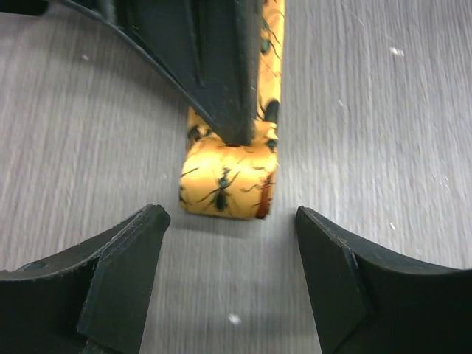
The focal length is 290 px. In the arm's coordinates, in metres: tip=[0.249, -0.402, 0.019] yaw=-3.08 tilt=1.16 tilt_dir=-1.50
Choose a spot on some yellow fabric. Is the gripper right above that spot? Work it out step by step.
Yellow fabric: pixel (226, 181)
Spot straight below the gripper: (230, 214)
Error right in the picture ≈ -0.001 m
Error up in the picture ≈ 0.012 m
Picture right, in the arm's axes = (cos(yaw), sin(yaw)) = (cos(-3.08), sin(-3.08)) = (-0.998, -0.062)
Picture up, in the arm's axes = (-sin(yaw), cos(yaw)) = (0.062, -0.998)
Move = error right × picture right + error up × picture up = -0.001 × (-0.998, -0.062) + 0.012 × (0.062, -0.998) = (0.002, -0.012) m
Goal = tip + move = (0.249, -0.402) + (0.002, -0.012) = (0.251, -0.414) m
Length of the move = √(0.002² + (-0.012)²) = 0.012 m
Lined up (within 0.02 m)? 0.012 < 0.02, so yes
